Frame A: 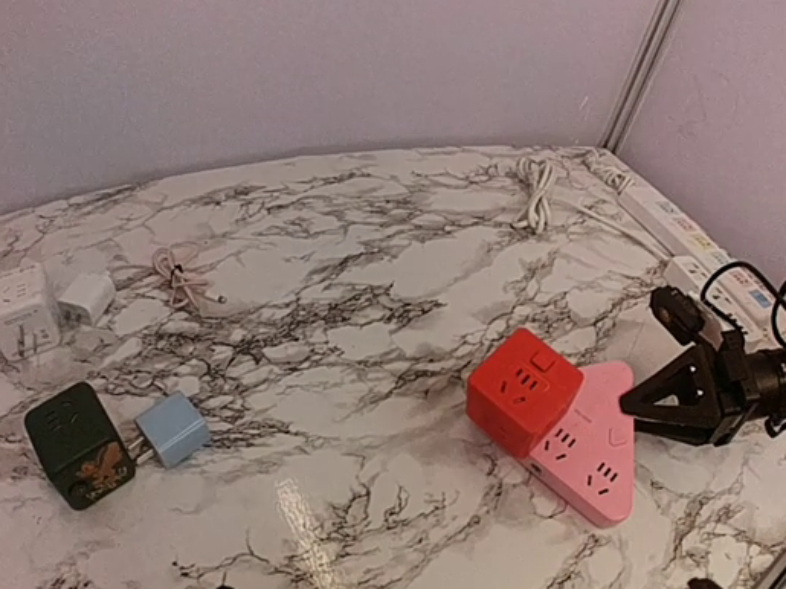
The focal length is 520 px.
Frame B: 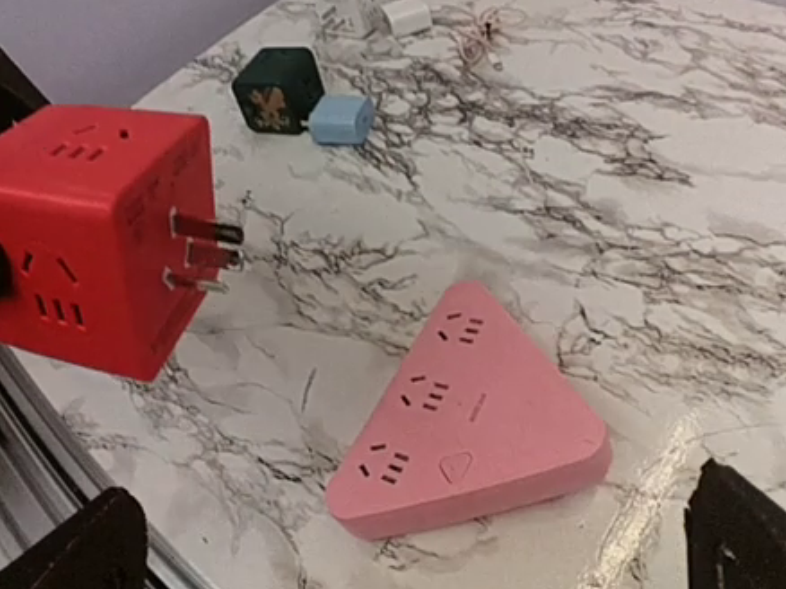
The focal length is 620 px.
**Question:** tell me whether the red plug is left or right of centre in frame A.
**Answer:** right

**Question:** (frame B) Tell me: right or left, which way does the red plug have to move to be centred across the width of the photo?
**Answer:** right

